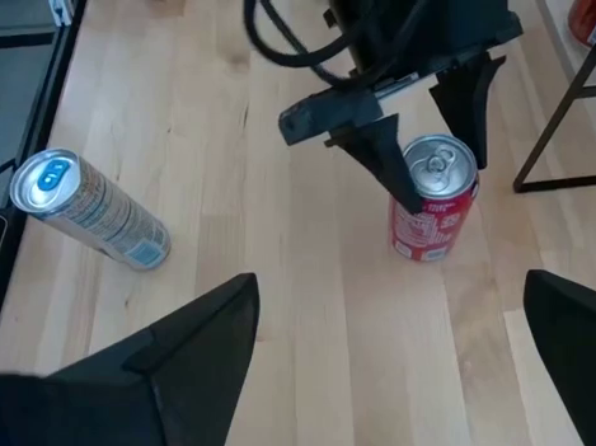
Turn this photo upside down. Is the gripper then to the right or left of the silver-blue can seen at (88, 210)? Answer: Left.
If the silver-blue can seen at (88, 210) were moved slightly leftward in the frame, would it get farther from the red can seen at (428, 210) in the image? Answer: Yes.
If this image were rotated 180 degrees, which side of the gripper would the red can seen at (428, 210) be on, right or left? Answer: Left.
